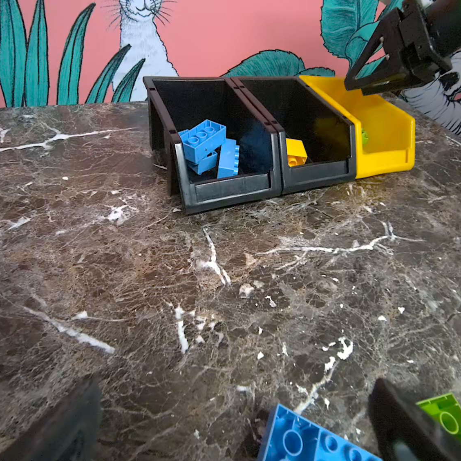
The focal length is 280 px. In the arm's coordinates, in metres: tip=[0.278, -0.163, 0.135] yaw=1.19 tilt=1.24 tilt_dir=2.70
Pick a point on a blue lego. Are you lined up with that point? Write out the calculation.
Blue lego: at (307, 458)
Spot straight below the gripper: (201, 456)
Gap right in the picture ≈ 0.066 m
Gap up in the picture ≈ -0.003 m
Picture right, in the arm's axes = (cos(yaw), sin(yaw)) = (cos(1.19), sin(1.19)) = (0.372, 0.928)
Picture up, in the arm's axes = (-sin(yaw), cos(yaw)) = (-0.928, 0.372)
Move = gap right × picture right + gap up × picture up = 0.066 × (0.372, 0.928) + (-0.003) × (-0.928, 0.372) = (0.027, 0.060) m
New position = tip + move = (0.278, -0.163) + (0.027, 0.060) = (0.305, -0.103) m
Length of the move = √(0.027² + 0.060²) = 0.066 m
Lined up (within 0.02 m)? 0.066 ≥ 0.02, so no
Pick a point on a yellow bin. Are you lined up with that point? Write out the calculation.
Yellow bin: at (386, 154)
Spot straight below the gripper: (201, 456)
Gap right in the picture ≈ 0.240 m
Gap up in the picture ≈ 0.322 m
Picture right, in the arm's axes = (cos(yaw), sin(yaw)) = (cos(1.19), sin(1.19)) = (0.372, 0.928)
Picture up, in the arm's axes = (-sin(yaw), cos(yaw)) = (-0.928, 0.372)
Move = gap right × picture right + gap up × picture up = 0.240 × (0.372, 0.928) + 0.322 × (-0.928, 0.372) = (-0.210, 0.343) m
New position = tip + move = (0.278, -0.163) + (-0.210, 0.343) = (0.068, 0.180) m
Length of the move = √((-0.210)² + 0.343²) = 0.402 m
Lined up (within 0.02 m)? 0.402 ≥ 0.02, so no
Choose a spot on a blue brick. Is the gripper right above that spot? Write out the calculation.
Blue brick: at (203, 138)
Spot straight below the gripper: (201, 456)
Gap right in the picture ≈ -0.020 m
Gap up in the picture ≈ 0.288 m
Picture right, in the arm's axes = (cos(yaw), sin(yaw)) = (cos(1.19), sin(1.19)) = (0.372, 0.928)
Picture up, in the arm's axes = (-sin(yaw), cos(yaw)) = (-0.928, 0.372)
Move = gap right × picture right + gap up × picture up = -0.020 × (0.372, 0.928) + 0.288 × (-0.928, 0.372) = (-0.275, 0.089) m
New position = tip + move = (0.278, -0.163) + (-0.275, 0.089) = (0.003, -0.074) m
Length of the move = √((-0.275)² + 0.089²) = 0.289 m
Lined up (within 0.02 m)? 0.289 ≥ 0.02, so no
